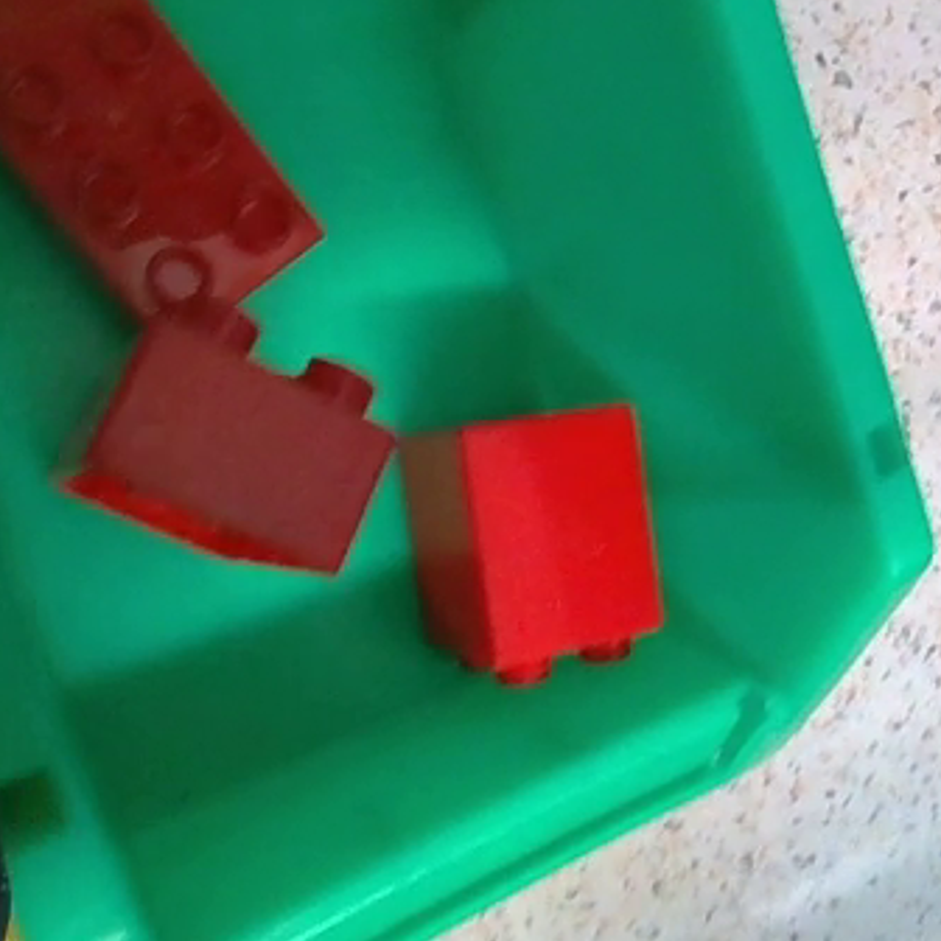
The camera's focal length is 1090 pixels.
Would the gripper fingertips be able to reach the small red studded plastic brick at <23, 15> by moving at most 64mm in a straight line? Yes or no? no
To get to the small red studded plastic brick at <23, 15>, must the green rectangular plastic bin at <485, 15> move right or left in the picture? left
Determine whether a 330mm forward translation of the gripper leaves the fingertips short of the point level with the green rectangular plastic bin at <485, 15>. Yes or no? no
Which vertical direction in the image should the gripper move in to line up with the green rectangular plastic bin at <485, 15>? up
